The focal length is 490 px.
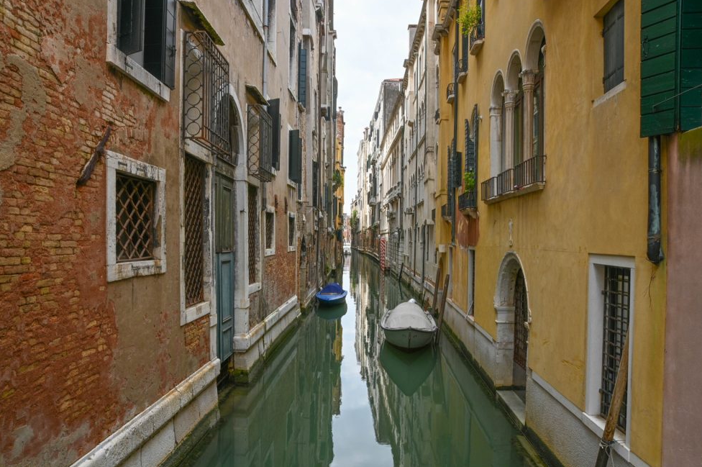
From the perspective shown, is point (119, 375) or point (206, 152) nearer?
point (119, 375)

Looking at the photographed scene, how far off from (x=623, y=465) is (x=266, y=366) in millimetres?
6522

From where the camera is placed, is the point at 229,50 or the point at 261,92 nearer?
the point at 229,50

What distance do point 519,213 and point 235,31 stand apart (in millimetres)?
4890

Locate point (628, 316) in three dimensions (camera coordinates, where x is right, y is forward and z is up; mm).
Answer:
(2088, 3659, -621)

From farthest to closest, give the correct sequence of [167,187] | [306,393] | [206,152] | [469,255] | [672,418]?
[469,255]
[306,393]
[206,152]
[167,187]
[672,418]

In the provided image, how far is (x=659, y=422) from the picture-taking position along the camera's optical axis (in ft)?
10.3

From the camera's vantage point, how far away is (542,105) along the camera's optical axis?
235 inches

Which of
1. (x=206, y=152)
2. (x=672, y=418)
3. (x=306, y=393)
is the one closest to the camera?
(x=672, y=418)

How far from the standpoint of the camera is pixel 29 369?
2.97 m

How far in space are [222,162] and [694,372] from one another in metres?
6.00

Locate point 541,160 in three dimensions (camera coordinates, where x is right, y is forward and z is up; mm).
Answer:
(2186, 5620, 834)

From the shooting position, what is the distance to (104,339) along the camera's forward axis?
379 cm

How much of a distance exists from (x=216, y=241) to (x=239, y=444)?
8.65 feet

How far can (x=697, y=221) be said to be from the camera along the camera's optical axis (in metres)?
2.84

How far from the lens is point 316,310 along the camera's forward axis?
1609 centimetres

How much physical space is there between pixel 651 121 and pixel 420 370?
7447 millimetres

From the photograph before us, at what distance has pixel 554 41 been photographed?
209 inches

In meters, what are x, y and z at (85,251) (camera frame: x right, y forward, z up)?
(-1.89, 3.51, -0.13)

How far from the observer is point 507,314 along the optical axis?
744cm

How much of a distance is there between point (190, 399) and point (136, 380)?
1.26 meters

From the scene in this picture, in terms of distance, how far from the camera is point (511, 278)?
7.45 meters

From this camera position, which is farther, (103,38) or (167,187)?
(167,187)
